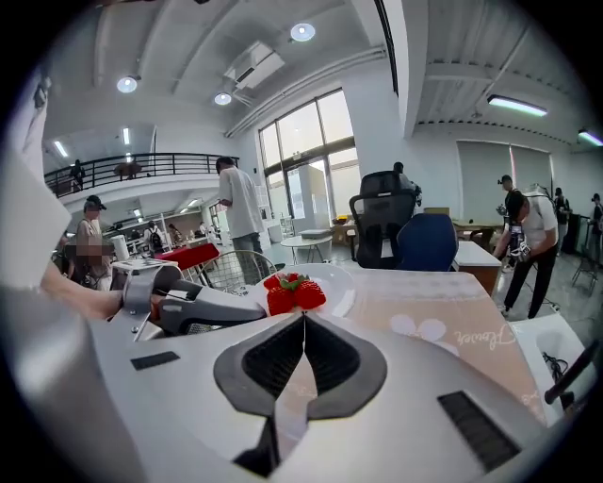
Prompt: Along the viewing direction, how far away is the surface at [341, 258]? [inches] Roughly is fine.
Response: 103 inches

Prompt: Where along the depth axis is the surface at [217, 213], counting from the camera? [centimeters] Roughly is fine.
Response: 566 centimeters

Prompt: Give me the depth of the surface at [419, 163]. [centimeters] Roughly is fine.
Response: 237 centimeters

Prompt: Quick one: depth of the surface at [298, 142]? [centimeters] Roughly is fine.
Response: 417 centimeters

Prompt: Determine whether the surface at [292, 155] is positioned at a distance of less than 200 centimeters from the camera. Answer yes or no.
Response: no

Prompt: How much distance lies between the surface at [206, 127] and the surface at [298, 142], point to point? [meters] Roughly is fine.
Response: 3.73 meters

